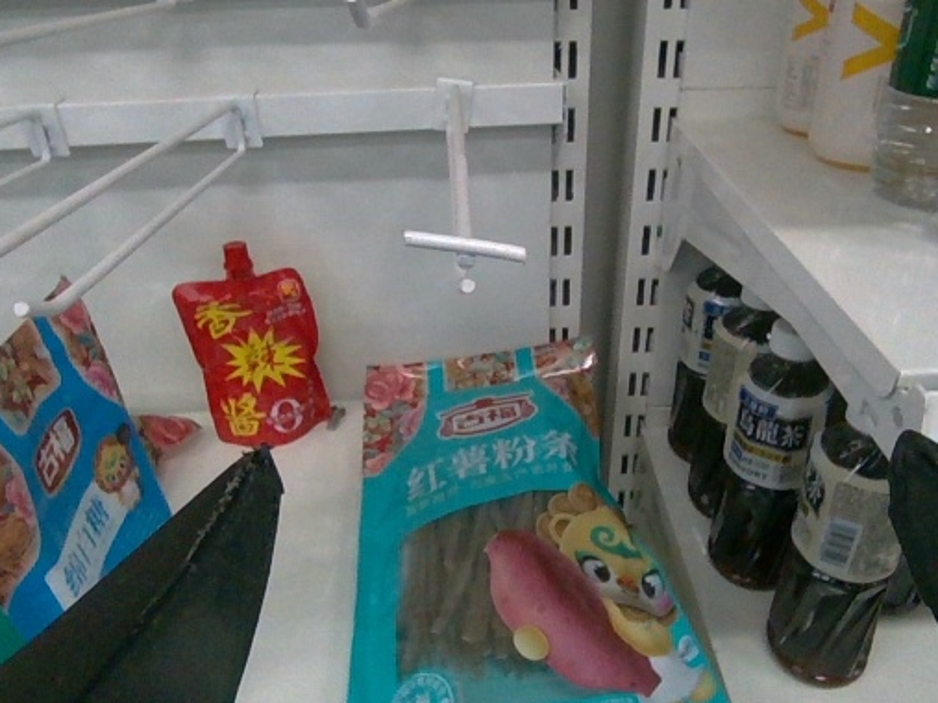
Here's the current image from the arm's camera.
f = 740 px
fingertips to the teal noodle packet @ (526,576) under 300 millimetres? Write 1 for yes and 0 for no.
0
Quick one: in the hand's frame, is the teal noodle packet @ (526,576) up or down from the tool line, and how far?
down: 279 millimetres
